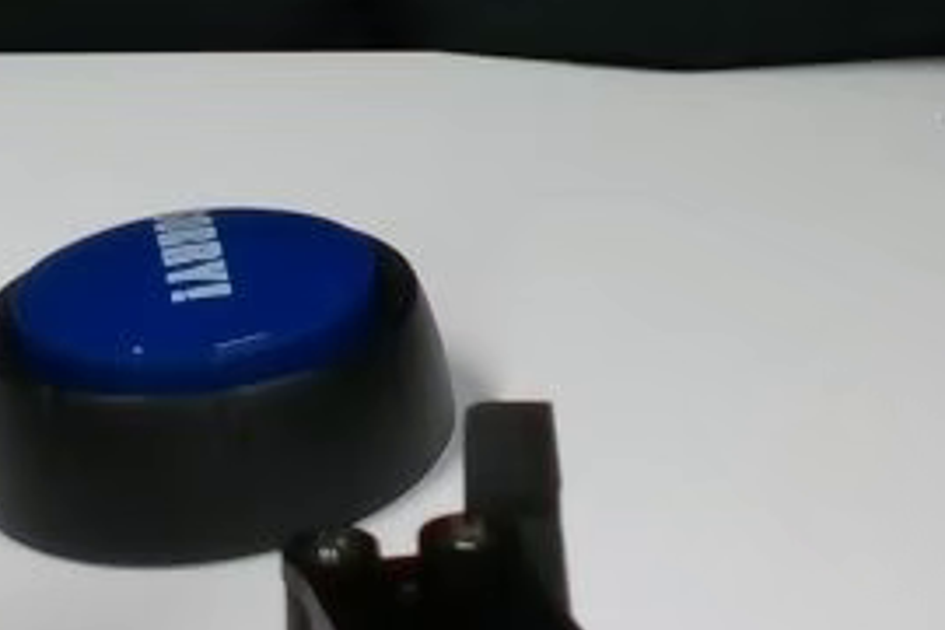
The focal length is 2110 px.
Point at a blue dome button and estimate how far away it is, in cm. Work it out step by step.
Location: (194, 299)
Edge pixels: (12, 302), (372, 302)
Size in the image = 372 - 12 = 360 px
True size ≈ 6.3 cm
Depth = focal length * true size / size in the image = 2110 * 6.3 / 360 = 36.9 cm
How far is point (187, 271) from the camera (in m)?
0.365
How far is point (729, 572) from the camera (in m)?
0.335
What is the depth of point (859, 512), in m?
0.350
